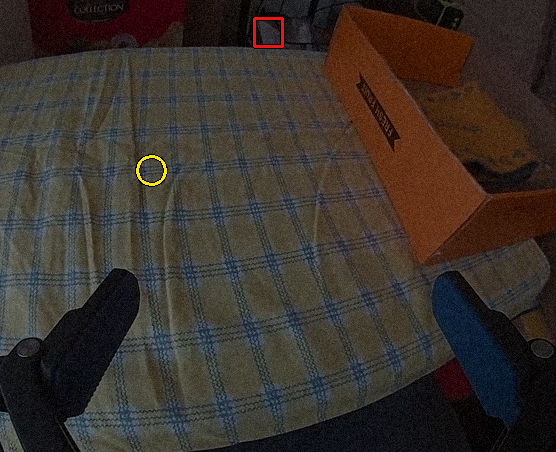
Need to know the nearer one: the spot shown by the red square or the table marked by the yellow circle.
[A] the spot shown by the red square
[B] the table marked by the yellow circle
B

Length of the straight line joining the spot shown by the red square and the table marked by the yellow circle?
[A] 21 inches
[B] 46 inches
A

